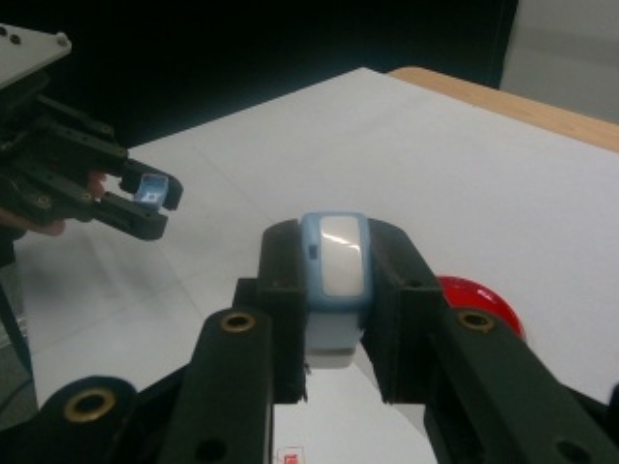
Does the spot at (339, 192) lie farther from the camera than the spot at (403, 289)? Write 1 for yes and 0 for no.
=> 1
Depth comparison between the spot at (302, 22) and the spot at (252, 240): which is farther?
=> The spot at (302, 22)
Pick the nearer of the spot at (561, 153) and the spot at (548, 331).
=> The spot at (548, 331)
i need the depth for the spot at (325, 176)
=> Approximately 40.5 centimeters
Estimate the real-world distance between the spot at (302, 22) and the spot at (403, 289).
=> Approximately 84.7 centimeters
